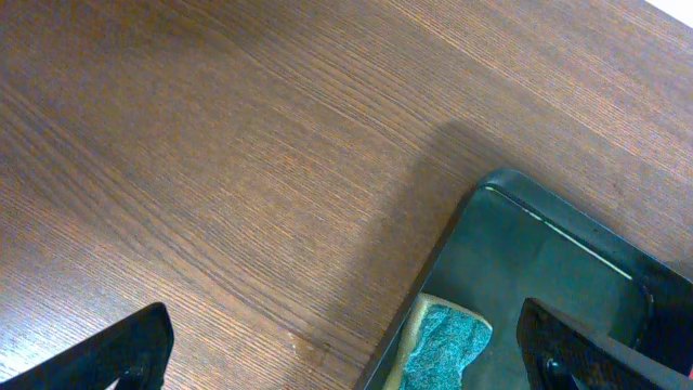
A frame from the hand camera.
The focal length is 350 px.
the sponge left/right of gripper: right
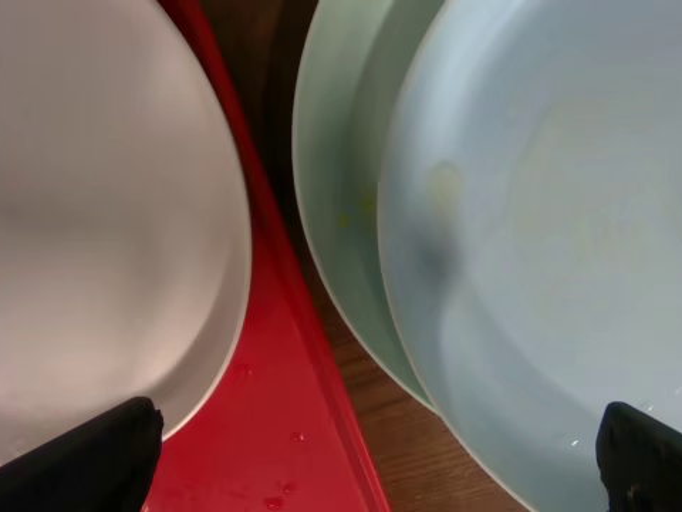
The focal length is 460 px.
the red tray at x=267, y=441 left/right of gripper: left
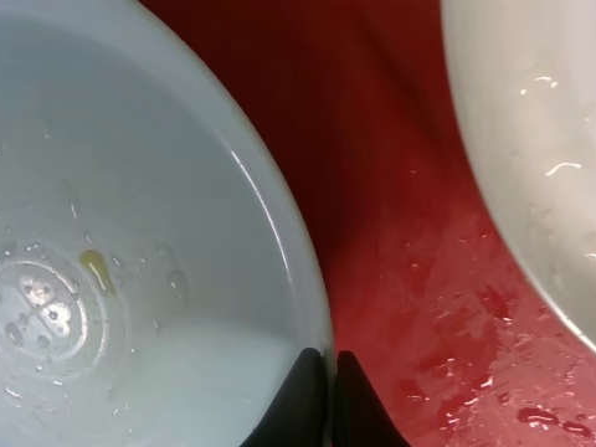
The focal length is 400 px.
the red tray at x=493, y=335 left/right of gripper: right
